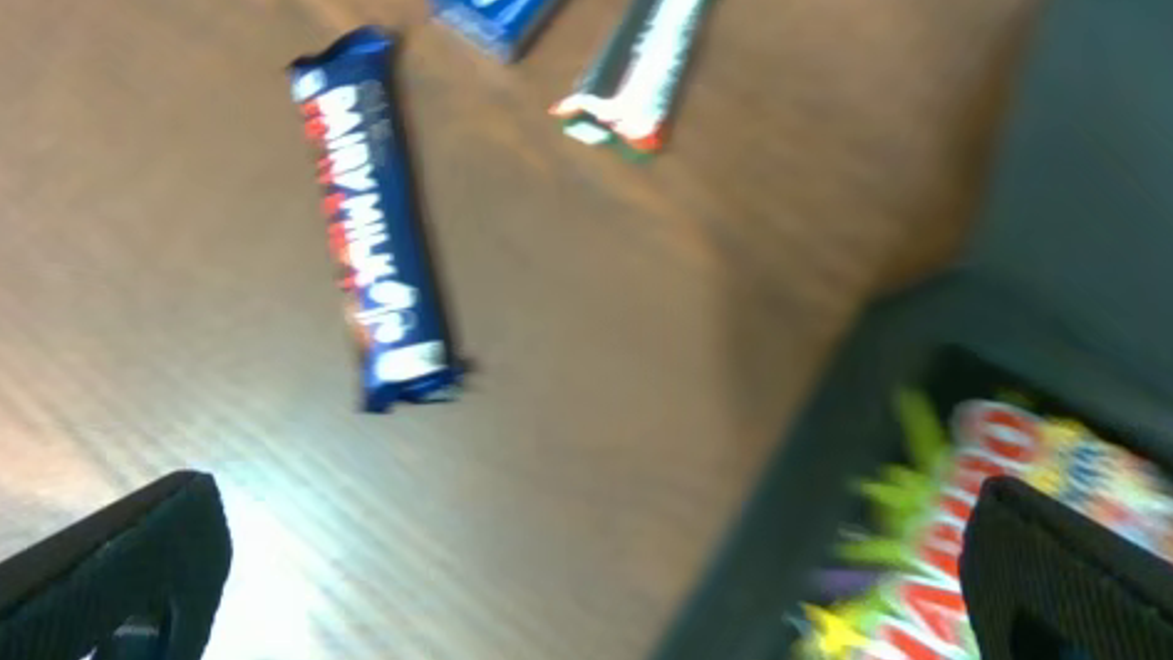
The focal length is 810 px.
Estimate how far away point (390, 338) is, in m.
0.277
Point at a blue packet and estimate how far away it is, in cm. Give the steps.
Pixel: (343, 80)
Opposite edges: (337, 40), (411, 400)
Apparent size = sqrt((411 - 337)^2 + (400 - 40)^2) = 368 px
Actual size: about 13.6 cm
Distance = focal length * actual size / apparent size = 810 * 13.6 / 368 = 29.9 cm
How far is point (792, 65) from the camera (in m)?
0.320
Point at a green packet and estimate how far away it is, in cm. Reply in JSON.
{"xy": [613, 110], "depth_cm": 30.0}
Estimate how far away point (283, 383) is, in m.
0.290
